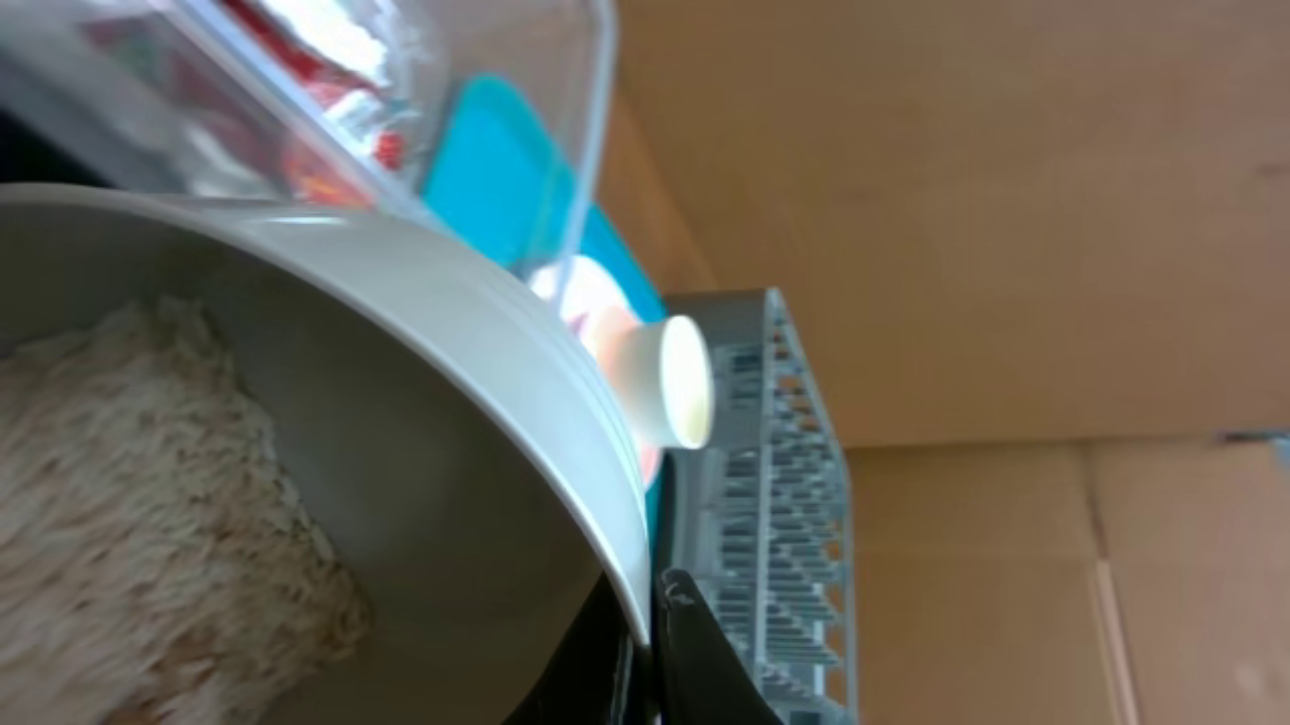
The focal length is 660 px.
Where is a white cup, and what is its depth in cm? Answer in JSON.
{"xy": [656, 363], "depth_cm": 34.5}
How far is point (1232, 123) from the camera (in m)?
0.538
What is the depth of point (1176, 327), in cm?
76.9
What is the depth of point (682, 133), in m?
0.630
